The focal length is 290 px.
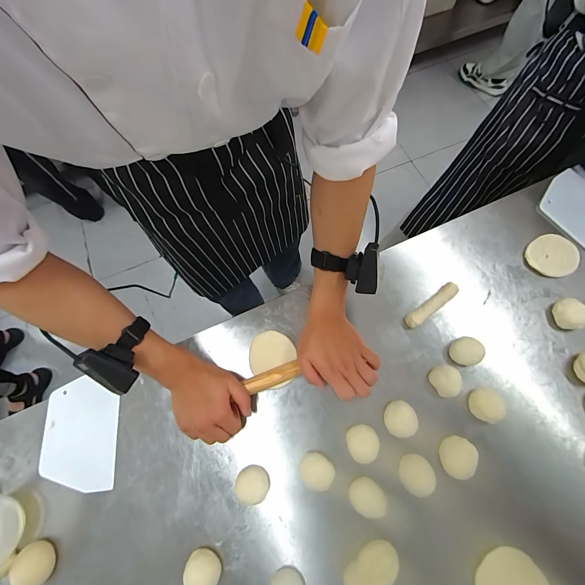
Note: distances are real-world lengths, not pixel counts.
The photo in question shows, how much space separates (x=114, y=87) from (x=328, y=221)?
0.832 feet

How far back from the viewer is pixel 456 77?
6.814ft

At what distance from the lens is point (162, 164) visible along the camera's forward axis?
1.468ft

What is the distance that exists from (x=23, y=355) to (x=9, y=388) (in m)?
0.235

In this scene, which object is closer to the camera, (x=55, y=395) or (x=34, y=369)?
(x=55, y=395)

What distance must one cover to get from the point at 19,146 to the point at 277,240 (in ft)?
2.034

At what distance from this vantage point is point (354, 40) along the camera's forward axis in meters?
0.243

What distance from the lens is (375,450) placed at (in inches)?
17.34

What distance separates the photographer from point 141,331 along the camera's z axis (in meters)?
0.419

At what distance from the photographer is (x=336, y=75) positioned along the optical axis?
0.870 feet

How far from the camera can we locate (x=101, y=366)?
364mm

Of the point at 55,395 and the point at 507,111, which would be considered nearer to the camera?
the point at 55,395

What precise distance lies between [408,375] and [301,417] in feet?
0.633

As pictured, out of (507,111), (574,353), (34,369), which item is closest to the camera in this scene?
(574,353)

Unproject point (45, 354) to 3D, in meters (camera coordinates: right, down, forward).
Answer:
(-1.102, 0.278, 1.298)

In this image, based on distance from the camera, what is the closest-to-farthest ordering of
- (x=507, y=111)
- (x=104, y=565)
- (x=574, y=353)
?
(x=104, y=565), (x=574, y=353), (x=507, y=111)

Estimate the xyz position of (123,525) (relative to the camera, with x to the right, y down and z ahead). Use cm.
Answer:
(-25.6, 35.2, 43.8)

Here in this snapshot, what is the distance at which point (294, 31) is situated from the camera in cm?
21.1

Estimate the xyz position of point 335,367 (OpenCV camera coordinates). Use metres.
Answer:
(0.065, 0.115, 0.445)

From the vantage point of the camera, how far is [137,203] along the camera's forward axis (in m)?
0.523

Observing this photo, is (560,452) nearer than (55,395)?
Yes

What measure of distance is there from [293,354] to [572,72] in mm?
842

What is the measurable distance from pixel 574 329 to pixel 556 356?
5.6 cm
